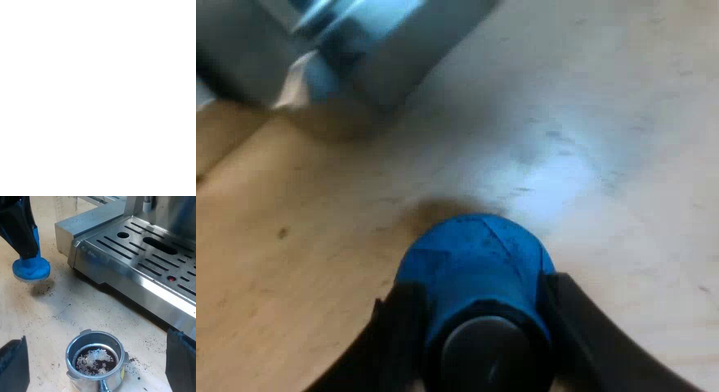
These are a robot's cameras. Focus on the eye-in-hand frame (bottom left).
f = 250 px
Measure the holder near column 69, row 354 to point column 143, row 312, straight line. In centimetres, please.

Around 14.0cm.

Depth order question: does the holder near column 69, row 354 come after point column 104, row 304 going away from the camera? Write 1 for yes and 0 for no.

0

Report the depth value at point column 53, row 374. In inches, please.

The camera is 10.7in from point column 53, row 374.

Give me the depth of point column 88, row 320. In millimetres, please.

It's about 331mm away.

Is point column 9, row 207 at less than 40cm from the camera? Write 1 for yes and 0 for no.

1

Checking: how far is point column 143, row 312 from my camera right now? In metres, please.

Somewhere near 0.345m.

